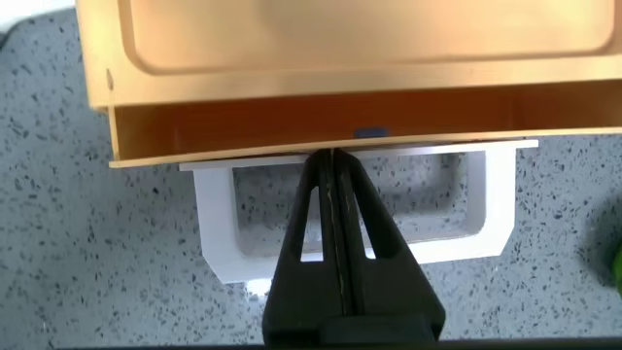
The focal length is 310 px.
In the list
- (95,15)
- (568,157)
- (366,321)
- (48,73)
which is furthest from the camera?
(568,157)

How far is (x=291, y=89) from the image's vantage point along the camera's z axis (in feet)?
0.31

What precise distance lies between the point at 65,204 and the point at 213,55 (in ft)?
0.44

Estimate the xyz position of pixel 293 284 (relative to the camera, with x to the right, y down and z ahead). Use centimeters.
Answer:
(-0.3, 2.6, 7.5)

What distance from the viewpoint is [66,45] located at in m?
0.16

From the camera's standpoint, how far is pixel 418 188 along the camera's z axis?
18.7 cm

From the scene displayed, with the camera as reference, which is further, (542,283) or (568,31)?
(542,283)

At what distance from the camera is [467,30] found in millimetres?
105

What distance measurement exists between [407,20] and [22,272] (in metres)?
0.22

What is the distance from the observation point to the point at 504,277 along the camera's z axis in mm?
199

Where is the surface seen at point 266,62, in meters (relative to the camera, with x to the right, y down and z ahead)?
(-0.012, -0.034, 0.096)

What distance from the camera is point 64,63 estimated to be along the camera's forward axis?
0.526 feet

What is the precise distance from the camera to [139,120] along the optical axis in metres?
0.12

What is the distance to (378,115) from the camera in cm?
16.2

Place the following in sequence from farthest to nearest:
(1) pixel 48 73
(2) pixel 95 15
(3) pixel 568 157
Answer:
(3) pixel 568 157 > (1) pixel 48 73 > (2) pixel 95 15

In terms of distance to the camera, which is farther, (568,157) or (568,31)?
(568,157)

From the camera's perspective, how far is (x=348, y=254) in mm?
82

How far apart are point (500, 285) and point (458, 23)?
17.0 centimetres

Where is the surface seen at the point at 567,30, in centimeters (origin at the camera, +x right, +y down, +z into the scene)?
(9.2, -5.0, 10.9)

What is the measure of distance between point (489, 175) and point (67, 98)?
215 millimetres

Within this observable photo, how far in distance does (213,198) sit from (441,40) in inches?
4.17

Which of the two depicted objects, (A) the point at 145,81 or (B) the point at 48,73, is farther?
(B) the point at 48,73

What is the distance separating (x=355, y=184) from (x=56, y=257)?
169 millimetres
